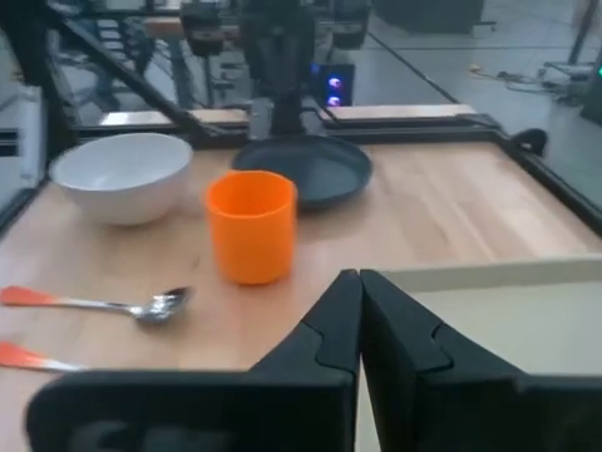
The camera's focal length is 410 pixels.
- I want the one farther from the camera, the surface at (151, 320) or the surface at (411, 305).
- The surface at (151, 320).
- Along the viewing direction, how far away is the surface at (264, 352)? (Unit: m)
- 0.348 metres.
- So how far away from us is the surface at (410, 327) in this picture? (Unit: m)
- 0.072 metres.
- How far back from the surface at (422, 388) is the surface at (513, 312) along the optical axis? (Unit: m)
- 0.320 metres.
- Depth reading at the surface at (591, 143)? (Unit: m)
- 2.717 metres.
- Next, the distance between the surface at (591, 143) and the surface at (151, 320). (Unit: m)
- 3.252 metres.
